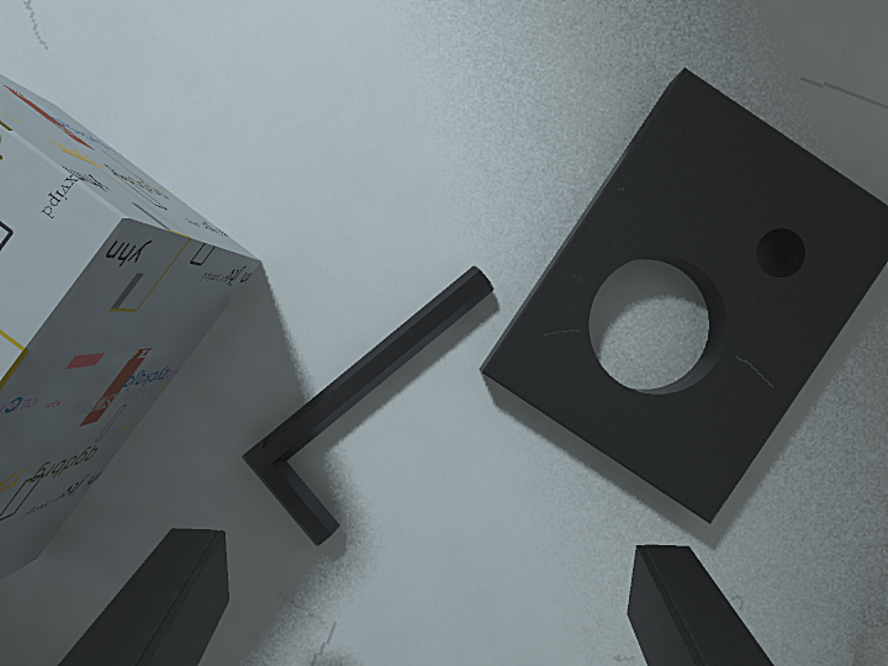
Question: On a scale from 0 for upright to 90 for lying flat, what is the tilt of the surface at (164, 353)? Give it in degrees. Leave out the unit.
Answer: 0

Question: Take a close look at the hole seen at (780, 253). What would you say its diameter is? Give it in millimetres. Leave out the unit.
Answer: 10

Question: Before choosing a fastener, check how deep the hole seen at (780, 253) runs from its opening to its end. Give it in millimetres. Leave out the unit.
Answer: 7

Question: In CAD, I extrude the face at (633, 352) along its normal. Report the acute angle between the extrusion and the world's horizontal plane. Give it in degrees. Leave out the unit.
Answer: 90

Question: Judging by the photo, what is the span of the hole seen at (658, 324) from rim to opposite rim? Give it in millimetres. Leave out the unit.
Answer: 28

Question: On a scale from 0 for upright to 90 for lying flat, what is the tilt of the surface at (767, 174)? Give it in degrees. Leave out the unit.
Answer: 90

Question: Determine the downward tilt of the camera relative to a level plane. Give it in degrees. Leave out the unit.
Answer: 89

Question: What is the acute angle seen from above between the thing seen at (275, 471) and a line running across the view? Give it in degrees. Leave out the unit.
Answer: 39

